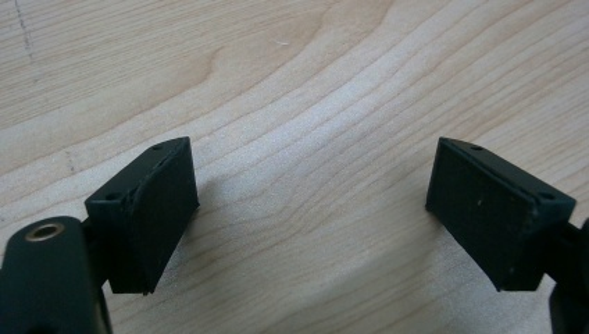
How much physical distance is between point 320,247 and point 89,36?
139 millimetres

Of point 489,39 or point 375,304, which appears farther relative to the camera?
point 489,39

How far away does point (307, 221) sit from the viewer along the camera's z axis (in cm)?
10.6

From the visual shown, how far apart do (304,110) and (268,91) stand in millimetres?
18

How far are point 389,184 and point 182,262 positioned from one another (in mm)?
78

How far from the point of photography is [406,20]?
14.4 cm

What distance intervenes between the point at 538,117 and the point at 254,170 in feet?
0.389

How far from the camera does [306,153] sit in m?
0.116

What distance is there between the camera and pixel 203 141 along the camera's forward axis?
11.7 cm

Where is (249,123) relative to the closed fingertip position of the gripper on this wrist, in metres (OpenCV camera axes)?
(-0.023, -0.013, 0.013)

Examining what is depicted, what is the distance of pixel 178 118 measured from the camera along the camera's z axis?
0.121 meters

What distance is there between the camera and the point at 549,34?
14.2 centimetres

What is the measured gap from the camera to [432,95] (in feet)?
0.418

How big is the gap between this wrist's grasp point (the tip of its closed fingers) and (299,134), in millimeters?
14

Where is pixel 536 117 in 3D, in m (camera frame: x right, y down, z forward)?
(0.101, -0.021, 0.124)

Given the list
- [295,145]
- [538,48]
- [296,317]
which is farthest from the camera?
[538,48]

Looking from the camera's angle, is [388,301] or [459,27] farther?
[459,27]

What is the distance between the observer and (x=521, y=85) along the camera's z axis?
0.427 feet

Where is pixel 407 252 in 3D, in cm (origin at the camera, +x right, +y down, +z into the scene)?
(3.9, 2.9, 10.3)

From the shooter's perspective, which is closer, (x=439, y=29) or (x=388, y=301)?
(x=388, y=301)

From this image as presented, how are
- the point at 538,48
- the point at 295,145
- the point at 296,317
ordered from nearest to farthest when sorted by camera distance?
the point at 296,317, the point at 295,145, the point at 538,48

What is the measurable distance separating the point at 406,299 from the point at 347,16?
0.411 ft

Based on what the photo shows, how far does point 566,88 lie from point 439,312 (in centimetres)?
11.3

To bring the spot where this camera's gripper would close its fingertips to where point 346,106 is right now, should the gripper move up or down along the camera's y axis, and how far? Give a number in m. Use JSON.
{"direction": "up", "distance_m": 0.020}

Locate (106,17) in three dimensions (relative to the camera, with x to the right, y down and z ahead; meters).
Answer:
(-0.089, -0.071, 0.142)

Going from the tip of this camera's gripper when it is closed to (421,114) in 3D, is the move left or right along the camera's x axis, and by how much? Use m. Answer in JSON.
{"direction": "right", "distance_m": 0.047}

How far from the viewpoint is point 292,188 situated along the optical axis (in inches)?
4.35
